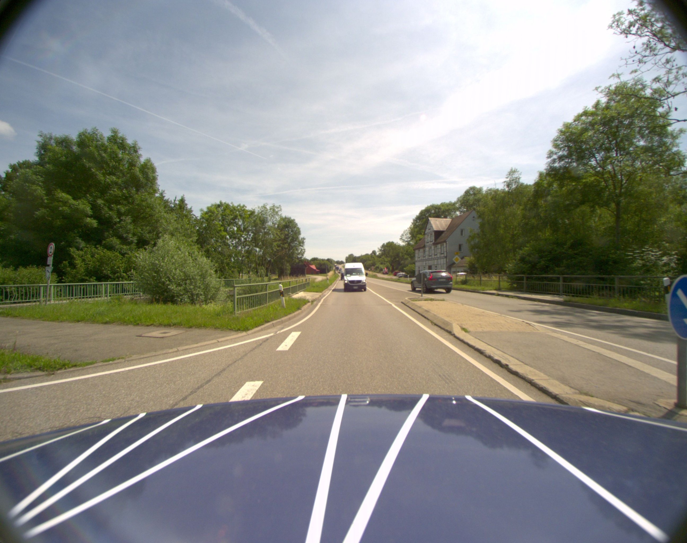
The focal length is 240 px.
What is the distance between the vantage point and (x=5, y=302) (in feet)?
41.4

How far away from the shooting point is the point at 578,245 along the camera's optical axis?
50.8 feet

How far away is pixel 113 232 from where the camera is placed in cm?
2010

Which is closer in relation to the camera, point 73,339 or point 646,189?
point 73,339

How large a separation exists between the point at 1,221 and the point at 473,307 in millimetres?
32835

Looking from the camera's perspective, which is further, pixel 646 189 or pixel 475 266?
pixel 475 266

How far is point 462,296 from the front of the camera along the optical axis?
15.3m

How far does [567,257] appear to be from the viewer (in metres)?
15.0

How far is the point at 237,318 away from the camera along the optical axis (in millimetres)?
7003

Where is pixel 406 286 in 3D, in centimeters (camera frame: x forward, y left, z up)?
(2828, -728, -139)

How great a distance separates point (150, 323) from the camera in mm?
7275

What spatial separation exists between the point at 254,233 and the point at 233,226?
37.1 feet

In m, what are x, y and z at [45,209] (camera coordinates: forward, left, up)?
(18.91, 23.43, 5.04)

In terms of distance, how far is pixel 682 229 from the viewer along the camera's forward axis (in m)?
19.3

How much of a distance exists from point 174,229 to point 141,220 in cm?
333

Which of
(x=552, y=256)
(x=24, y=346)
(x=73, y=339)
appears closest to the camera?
(x=24, y=346)

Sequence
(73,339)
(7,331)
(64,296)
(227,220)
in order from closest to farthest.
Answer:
(73,339)
(7,331)
(64,296)
(227,220)

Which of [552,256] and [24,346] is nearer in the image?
[24,346]

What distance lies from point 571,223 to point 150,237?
39071 millimetres

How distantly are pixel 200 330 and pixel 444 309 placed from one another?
811cm

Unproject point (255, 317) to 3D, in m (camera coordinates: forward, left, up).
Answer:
(7.67, 2.83, -1.36)

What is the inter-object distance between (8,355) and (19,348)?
65.0 inches

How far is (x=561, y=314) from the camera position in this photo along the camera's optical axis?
8.78 metres
